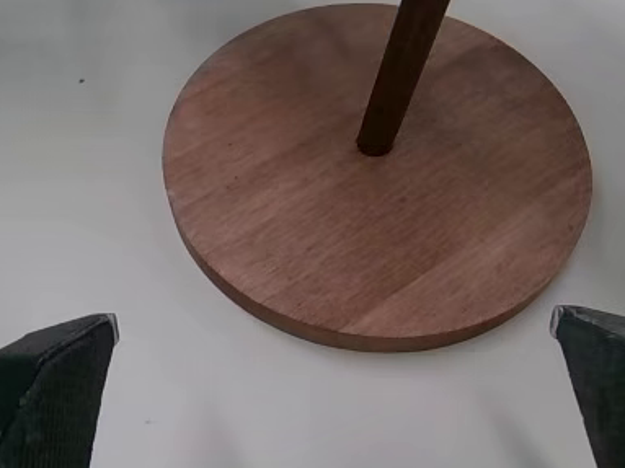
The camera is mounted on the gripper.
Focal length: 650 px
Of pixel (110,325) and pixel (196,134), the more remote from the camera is pixel (196,134).
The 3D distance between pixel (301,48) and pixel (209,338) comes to 11 cm.
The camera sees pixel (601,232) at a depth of 21 cm.
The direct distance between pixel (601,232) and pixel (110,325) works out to 17 cm.
